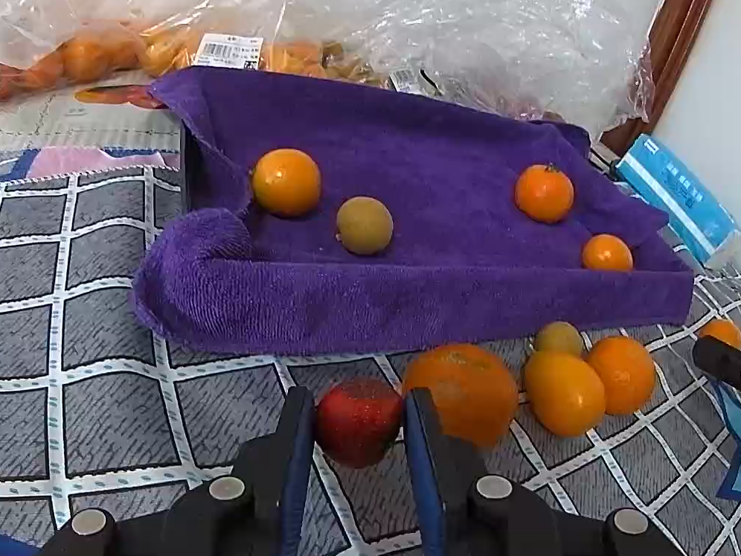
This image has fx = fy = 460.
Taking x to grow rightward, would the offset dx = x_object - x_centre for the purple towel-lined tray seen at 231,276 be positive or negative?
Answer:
negative
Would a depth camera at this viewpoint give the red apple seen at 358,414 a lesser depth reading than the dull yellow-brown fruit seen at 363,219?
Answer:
yes
